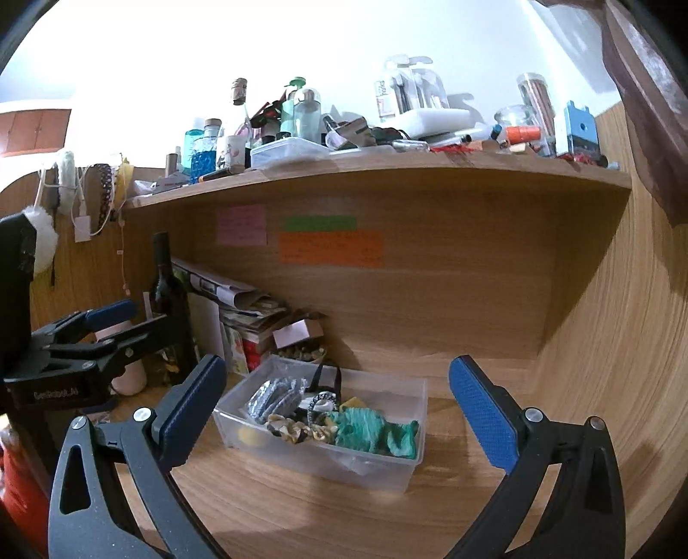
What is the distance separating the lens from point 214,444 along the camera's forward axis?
290 millimetres

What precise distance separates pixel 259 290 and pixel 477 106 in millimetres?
528

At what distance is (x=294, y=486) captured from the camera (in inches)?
9.45

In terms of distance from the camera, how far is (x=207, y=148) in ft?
1.02

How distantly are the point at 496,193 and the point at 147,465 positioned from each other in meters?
0.46

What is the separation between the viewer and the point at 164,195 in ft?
0.99

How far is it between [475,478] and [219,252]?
0.63 metres

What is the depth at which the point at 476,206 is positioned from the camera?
1.194 ft

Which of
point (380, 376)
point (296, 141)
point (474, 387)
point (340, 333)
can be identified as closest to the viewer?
point (474, 387)

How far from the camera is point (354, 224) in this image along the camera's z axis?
439mm

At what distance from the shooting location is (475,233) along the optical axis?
375 millimetres

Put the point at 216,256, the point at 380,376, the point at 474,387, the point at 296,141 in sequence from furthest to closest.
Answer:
1. the point at 216,256
2. the point at 380,376
3. the point at 296,141
4. the point at 474,387

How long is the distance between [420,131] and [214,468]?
1.473 ft

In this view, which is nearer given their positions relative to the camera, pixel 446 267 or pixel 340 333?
pixel 446 267

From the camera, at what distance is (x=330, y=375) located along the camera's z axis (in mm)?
374

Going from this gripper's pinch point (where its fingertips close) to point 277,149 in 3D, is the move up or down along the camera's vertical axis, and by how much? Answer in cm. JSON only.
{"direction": "up", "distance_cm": 16.1}

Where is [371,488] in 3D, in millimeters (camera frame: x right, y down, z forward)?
(35, 228, 235)

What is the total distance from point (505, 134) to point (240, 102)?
13.19 inches

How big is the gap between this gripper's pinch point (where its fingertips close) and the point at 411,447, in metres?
0.17

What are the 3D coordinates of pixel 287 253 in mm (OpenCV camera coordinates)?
(-102, -61, 496)

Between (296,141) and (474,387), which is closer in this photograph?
(474,387)

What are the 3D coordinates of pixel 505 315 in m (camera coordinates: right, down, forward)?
(0.278, 0.050, 0.385)

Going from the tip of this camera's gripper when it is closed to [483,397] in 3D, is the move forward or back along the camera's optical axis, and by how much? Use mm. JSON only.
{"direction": "back", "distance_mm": 56}

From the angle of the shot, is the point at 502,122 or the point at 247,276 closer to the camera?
the point at 502,122

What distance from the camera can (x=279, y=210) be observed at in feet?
1.57

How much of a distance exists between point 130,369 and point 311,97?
536mm

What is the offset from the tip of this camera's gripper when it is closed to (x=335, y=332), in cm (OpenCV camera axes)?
(-1.1, 5.2, 37.0)
